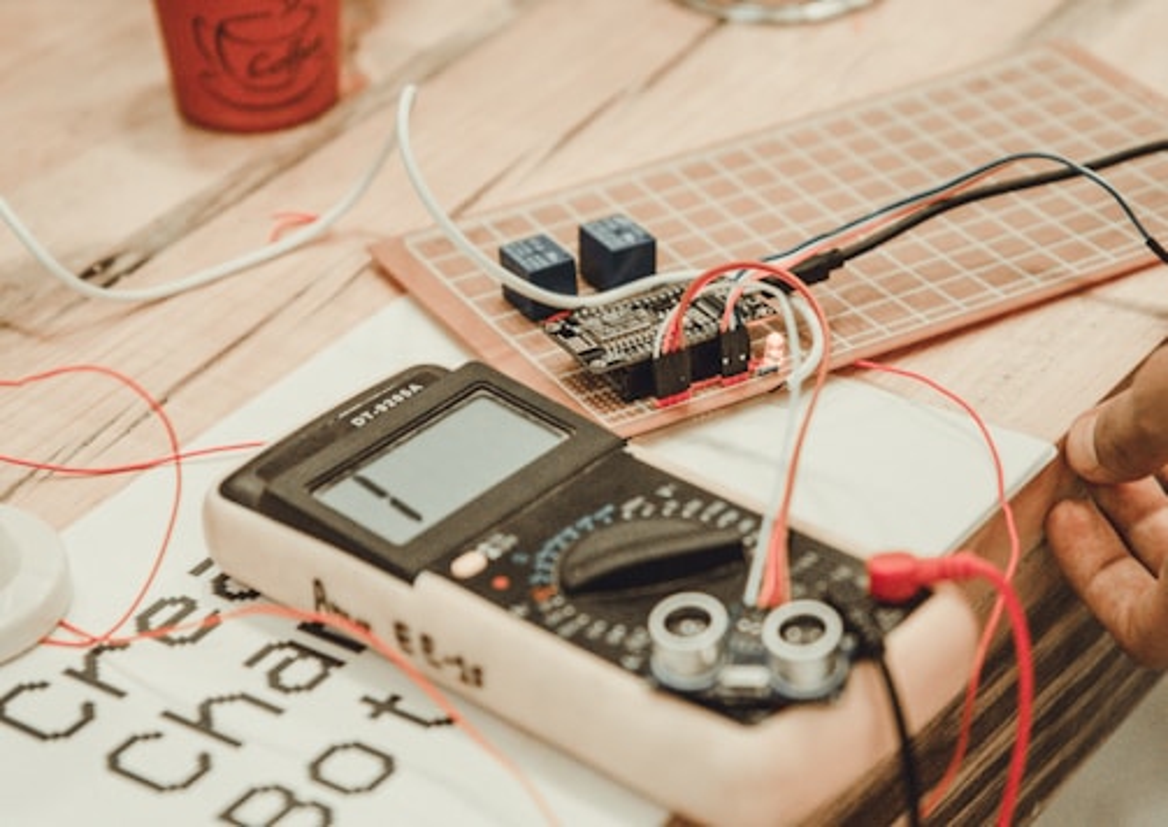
- depth at the multimeter lcd screen: 0.54 m
